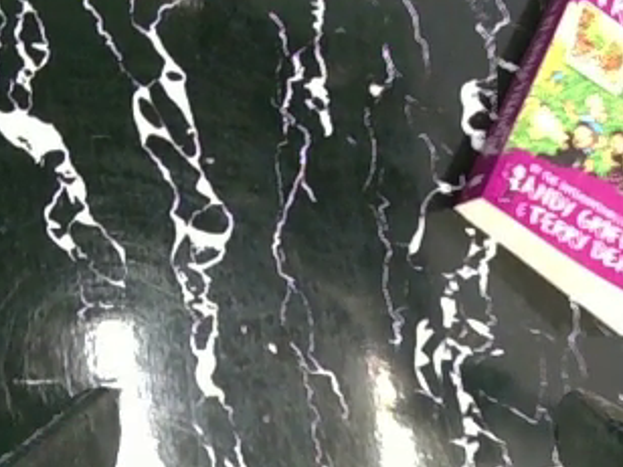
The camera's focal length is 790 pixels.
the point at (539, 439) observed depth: 39.1 cm
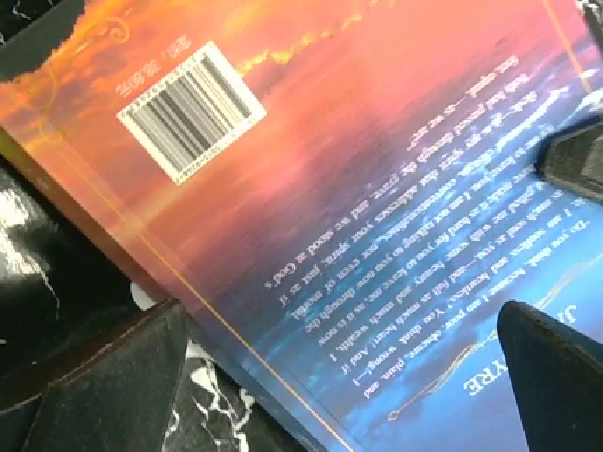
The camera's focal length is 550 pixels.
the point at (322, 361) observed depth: 17.1 cm
